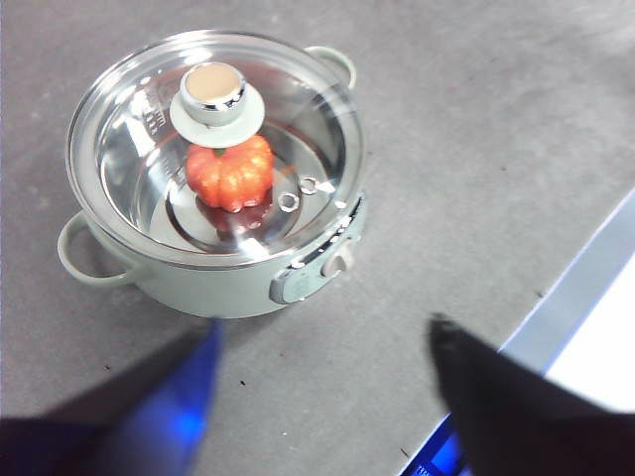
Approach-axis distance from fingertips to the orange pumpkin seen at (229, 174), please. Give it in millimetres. 281
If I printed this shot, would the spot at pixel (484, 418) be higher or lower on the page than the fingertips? lower
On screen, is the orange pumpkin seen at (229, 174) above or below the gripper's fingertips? above
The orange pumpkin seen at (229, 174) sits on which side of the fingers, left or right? left
